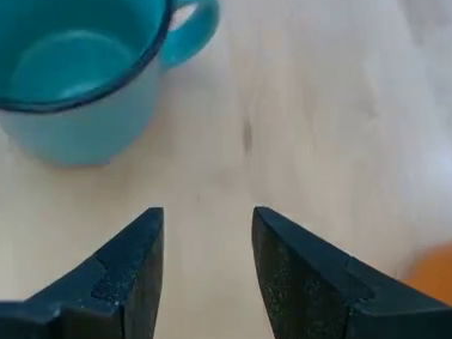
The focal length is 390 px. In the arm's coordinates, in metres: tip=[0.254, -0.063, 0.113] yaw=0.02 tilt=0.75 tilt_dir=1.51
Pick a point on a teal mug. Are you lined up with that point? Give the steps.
Teal mug: at (43, 10)
Spot straight below the gripper: (173, 269)
Offset right in the image ≈ -0.081 m
Offset up in the image ≈ 0.144 m
Image right, in the arm's axes = (cos(yaw), sin(yaw)) = (cos(0.02), sin(0.02)) = (1.000, 0.020)
Image up, in the arm's axes = (-sin(yaw), cos(yaw)) = (-0.020, 1.000)
Move = offset right * image right + offset up * image up = -0.081 * (1.000, 0.020) + 0.144 * (-0.020, 1.000) = (-0.084, 0.142) m
New position = tip + move = (0.254, -0.063) + (-0.084, 0.142) = (0.170, 0.079) m
Distance to move = sqrt((-0.084)^2 + 0.142^2) = 0.165 m
Lined up (within 0.02 m)? 0.165 >= 0.02, so no
